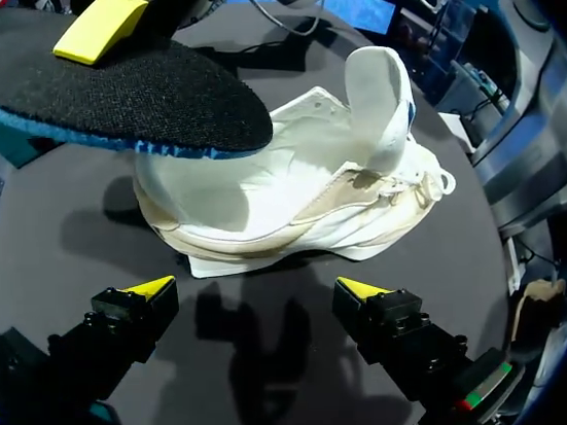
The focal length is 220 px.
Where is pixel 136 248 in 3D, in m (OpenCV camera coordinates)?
(-0.148, 0.038, 0.182)

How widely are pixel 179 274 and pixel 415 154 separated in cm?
23.4

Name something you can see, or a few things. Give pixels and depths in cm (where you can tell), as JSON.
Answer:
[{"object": "insole", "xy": [99, 91], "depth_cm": 3.9}, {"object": "shoe", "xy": [283, 192]}]

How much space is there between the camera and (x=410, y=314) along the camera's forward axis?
67mm

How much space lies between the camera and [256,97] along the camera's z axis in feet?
0.312

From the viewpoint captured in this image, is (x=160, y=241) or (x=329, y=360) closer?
(x=329, y=360)

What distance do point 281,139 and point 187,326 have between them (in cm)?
17.8

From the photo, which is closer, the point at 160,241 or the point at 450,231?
the point at 160,241

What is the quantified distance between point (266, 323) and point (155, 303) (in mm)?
126

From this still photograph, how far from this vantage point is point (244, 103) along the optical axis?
3.35 inches

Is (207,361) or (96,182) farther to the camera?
(96,182)

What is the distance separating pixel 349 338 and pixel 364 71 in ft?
0.691

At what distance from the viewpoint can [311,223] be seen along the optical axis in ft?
0.394

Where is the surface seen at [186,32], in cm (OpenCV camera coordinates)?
(-23.7, -46.0, 37.1)

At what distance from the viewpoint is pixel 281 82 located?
0.970 feet

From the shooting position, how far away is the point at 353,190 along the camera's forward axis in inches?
4.49

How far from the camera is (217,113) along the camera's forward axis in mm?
70

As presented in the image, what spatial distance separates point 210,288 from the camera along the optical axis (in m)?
0.180
